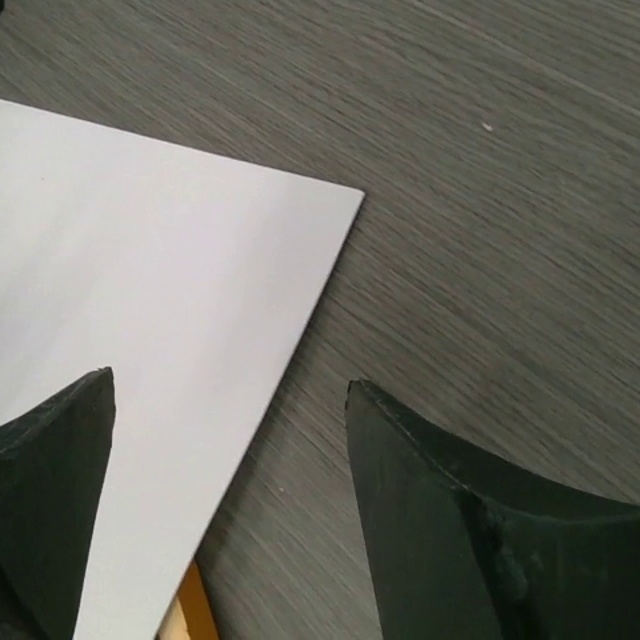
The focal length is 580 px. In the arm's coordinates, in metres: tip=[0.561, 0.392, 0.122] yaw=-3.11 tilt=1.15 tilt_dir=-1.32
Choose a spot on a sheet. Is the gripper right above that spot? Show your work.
Sheet: pixel (51, 247)
Spot straight below the gripper: (331, 409)
Gap right in the picture ≈ -0.156 m
Gap up in the picture ≈ 0.093 m
Picture right, in the arm's axes = (cos(yaw), sin(yaw)) = (cos(-3.11), sin(-3.11)) = (-1.000, -0.032)
Picture up, in the arm's axes = (-sin(yaw), cos(yaw)) = (0.032, -1.000)
Move = gap right × picture right + gap up × picture up = -0.156 × (-1.000, -0.032) + 0.093 × (0.032, -1.000) = (0.159, -0.088) m
Target = tip + move = (0.561, 0.392) + (0.159, -0.088) = (0.720, 0.304) m
Length of the move = √(0.159² + (-0.088)²) = 0.182 m
Lined up (within 0.02 m)? 0.182 ≥ 0.02, so no
